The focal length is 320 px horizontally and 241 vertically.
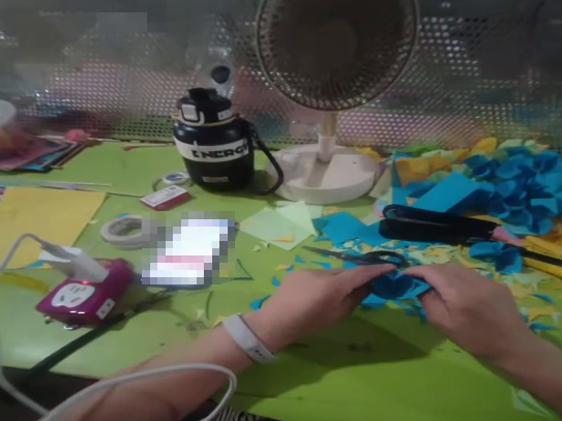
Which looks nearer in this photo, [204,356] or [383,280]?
[204,356]

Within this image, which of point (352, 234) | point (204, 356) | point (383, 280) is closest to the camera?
point (204, 356)

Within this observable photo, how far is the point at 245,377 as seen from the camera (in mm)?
271

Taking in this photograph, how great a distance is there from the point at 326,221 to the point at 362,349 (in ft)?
0.846

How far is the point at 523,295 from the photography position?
1.128ft

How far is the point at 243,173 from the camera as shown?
55.3 cm

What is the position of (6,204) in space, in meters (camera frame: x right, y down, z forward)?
(-0.426, -0.008, 0.542)

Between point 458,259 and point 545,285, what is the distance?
10.6cm

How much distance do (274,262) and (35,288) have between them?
0.249 meters

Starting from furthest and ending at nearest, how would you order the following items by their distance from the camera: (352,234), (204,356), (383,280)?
1. (352,234)
2. (383,280)
3. (204,356)

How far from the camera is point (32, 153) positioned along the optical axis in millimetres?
711

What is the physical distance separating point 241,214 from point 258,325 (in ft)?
0.930

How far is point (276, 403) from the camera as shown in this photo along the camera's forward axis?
0.242m

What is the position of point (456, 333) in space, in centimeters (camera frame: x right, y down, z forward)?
(14.2, 12.8, 23.1)

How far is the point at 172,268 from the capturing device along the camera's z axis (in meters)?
0.402

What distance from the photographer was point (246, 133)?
20.84 inches

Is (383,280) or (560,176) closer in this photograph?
(383,280)

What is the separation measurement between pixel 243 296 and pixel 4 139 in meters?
0.622

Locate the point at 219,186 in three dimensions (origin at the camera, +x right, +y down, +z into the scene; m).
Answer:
(-0.100, -0.047, 0.561)

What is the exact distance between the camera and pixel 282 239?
17.92 inches

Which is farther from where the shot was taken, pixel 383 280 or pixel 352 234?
pixel 352 234

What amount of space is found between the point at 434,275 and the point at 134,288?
0.335 meters

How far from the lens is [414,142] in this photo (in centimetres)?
64.9
